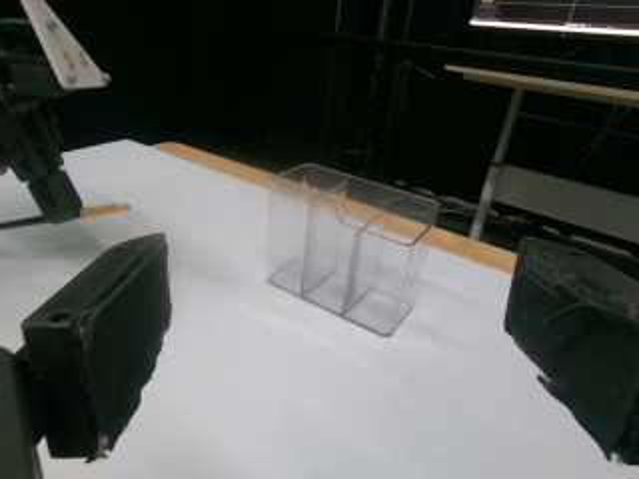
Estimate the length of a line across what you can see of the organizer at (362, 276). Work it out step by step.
Real size ≈ 11.3 cm
Opposite edges: (323, 307), (361, 180)
Size in the image = √((361 - 323)² + (307 - 180)²) = 133 px
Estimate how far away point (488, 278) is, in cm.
44.1
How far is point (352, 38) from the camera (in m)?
1.208
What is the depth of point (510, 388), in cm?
31.2
